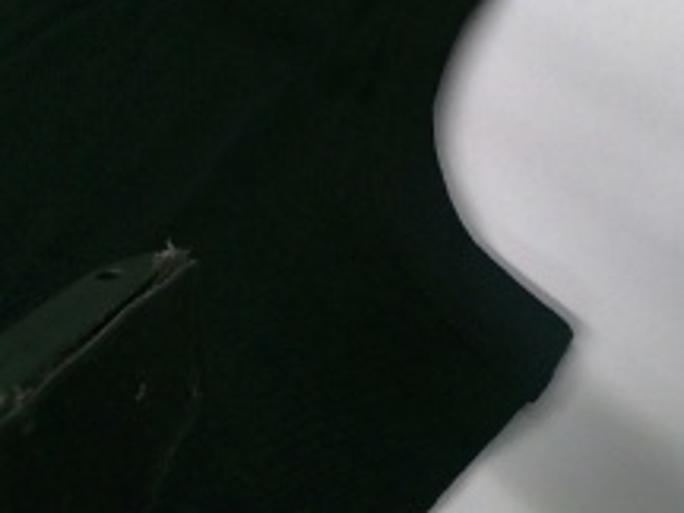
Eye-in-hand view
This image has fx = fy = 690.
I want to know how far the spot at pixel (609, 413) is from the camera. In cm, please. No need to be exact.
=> That's 13 cm.
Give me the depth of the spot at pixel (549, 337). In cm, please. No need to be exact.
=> Approximately 14 cm.
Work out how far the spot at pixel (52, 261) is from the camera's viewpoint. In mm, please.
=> 191 mm, roughly.
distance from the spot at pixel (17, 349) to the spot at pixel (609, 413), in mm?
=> That's roughly 105 mm.
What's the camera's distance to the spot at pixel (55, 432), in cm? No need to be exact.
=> Maybe 7 cm.
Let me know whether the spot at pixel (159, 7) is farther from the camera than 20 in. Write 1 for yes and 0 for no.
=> 0
